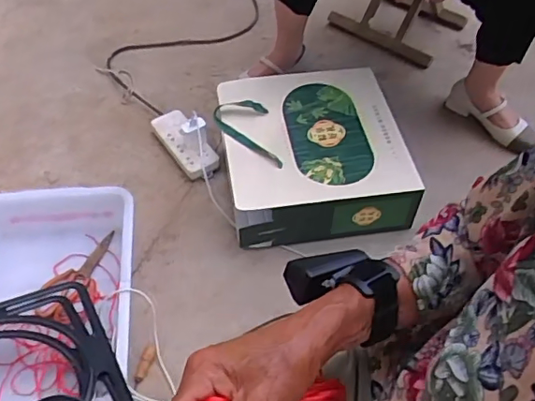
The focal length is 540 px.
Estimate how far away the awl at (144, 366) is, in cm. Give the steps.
Edge pixels: (154, 346), (134, 387)
Actual span ≈ 7.7 cm
Span in pixels = sqrt((154 - 134)^2 + (387 - 346)^2) = 46 px
Depth = focal length * actual span / span in pixels = 540 * 7.7 / 46 = 90.4 cm
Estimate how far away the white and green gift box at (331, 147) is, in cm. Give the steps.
Edge pixels: (228, 177), (410, 154)
Actual span ≈ 37.9 cm
Span in pixels = sqrt((410 - 228)^2 + (177 - 154)^2) = 183 px
Depth = focal length * actual span / span in pixels = 540 * 37.9 / 183 = 111.8 cm
